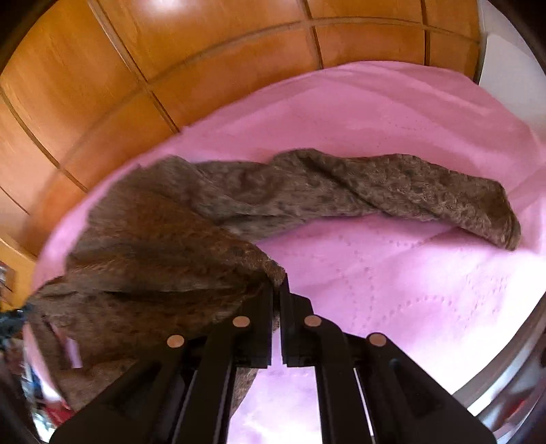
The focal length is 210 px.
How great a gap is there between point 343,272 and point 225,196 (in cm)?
13.4

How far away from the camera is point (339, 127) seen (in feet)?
0.779

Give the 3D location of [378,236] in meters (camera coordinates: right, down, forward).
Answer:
(0.098, 0.008, 0.179)

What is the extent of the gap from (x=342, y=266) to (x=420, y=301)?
80 mm

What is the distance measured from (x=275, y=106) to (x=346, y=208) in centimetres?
21.6

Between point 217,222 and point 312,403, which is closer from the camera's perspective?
point 312,403

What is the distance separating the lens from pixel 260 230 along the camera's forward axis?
204 mm

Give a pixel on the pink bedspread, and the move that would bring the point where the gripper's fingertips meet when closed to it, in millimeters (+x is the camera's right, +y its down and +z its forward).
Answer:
(392,273), offset (103, 4, 31)

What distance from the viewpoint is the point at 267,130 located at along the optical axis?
275mm

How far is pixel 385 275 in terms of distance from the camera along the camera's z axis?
0.530 feet

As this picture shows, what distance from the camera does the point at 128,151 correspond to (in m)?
0.442

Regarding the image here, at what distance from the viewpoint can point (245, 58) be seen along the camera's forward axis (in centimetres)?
34.7

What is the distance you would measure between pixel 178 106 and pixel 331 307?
505 millimetres

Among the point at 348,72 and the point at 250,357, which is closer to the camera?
the point at 250,357

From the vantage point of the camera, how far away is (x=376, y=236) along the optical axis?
180 mm

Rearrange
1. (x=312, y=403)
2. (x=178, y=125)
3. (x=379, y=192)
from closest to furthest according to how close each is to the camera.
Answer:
(x=312, y=403) < (x=379, y=192) < (x=178, y=125)

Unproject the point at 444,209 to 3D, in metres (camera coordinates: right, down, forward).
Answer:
(0.155, -0.017, 0.143)

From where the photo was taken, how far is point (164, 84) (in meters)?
0.342
